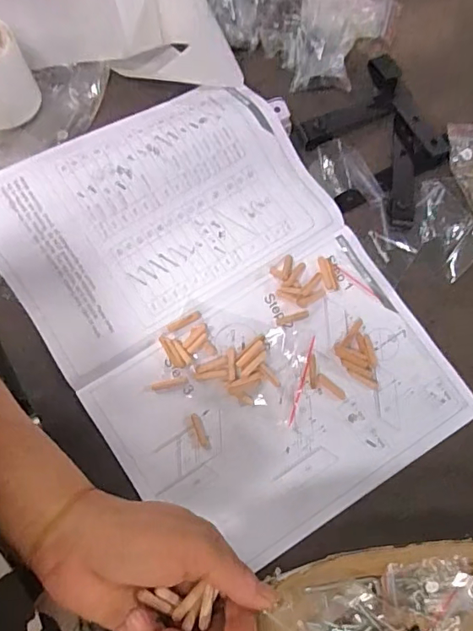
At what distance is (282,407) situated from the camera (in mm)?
410

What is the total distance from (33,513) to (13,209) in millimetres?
310

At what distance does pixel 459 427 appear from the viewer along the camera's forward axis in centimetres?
39.7

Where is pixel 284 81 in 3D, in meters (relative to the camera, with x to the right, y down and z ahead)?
(0.051, -0.230, 0.532)

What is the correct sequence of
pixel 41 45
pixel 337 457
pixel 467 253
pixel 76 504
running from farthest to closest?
pixel 41 45
pixel 467 253
pixel 337 457
pixel 76 504

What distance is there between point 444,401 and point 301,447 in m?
0.13

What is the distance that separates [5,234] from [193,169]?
6.88 inches

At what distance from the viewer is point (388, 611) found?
13.25 inches

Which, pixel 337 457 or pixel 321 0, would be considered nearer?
pixel 337 457

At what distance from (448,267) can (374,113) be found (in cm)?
17.9

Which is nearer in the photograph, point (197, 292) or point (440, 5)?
point (197, 292)

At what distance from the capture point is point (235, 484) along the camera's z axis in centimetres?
39.1

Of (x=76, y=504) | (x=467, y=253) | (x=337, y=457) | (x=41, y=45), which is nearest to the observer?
(x=76, y=504)

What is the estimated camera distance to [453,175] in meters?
0.47

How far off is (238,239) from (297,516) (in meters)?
0.25

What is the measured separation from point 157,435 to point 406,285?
0.859 ft

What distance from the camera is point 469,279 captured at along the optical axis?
0.44 m

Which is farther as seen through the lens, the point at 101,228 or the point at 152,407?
the point at 101,228

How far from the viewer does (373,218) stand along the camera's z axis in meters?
0.47

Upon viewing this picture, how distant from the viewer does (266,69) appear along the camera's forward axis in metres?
0.53

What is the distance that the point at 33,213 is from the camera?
46.7cm

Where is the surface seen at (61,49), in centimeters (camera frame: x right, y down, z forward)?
(-16.5, -25.0, 53.7)

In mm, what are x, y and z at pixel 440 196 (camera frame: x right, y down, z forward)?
(195, -110, 470)
